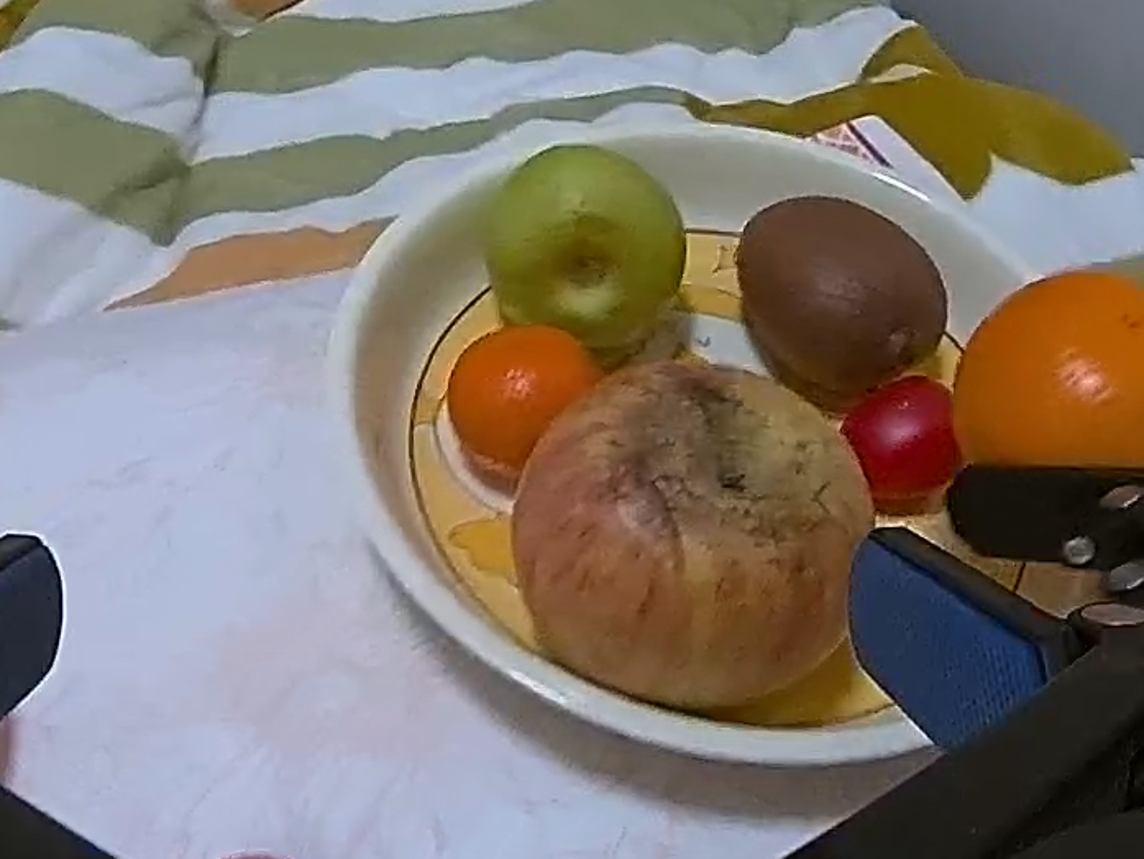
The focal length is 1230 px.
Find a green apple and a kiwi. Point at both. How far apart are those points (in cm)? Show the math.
Green apple: at (586, 229), depth ~ 29.9 cm
Kiwi: at (842, 303), depth ~ 29.8 cm
Gap in the image plane ~ 6.8 cm
Depth gap = 29.9 - 29.8 = 0.1 cm
Total distance = sqrt(gap in the image plane**2 + depth gap**2) = sqrt(6.8**2 + 0.1**2) = 6.8 cm
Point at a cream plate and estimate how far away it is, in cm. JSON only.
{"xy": [414, 288], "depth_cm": 31.6}
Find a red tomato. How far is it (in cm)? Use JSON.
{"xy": [906, 429], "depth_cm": 28.2}
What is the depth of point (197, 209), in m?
0.663
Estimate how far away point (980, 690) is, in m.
0.107
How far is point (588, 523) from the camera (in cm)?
21.5
